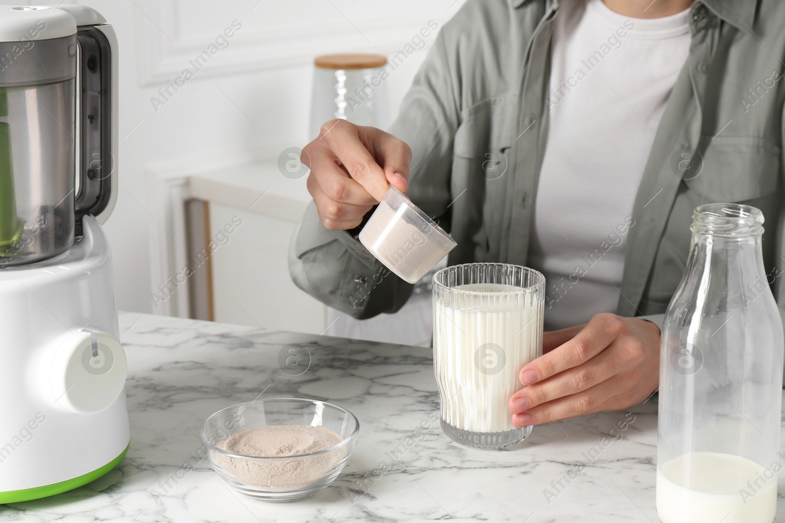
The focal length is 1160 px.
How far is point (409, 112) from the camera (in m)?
1.139
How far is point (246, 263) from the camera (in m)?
1.667
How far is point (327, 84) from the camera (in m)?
1.617
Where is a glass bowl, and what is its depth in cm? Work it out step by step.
Location: (280, 468)
Edge pixels: (208, 452), (354, 443)
Apparent size = √((354 − 208)² + (452 − 443)²) = 146 px
Physical size ≈ 9.8 cm
Distance from the camera = focal length × physical size ÷ apparent size = 1160 × 9.8 ÷ 146 = 77.9 cm
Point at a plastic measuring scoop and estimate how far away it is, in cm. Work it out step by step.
Location: (404, 237)
Edge pixels: (375, 210), (435, 264)
Apparent size = √((435 − 375)² + (264 − 210)²) = 81 px
Physical size ≈ 5.7 cm
Distance from the camera = focal length × physical size ÷ apparent size = 1160 × 5.7 ÷ 81 = 81.6 cm
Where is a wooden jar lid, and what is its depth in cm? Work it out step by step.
Location: (350, 61)
Edge pixels: (313, 61), (386, 60)
Apparent size = √((386 − 313)² + (61 − 60)²) = 73 px
Physical size ≈ 10.1 cm
Distance from the camera = focal length × physical size ÷ apparent size = 1160 × 10.1 ÷ 73 = 160.5 cm
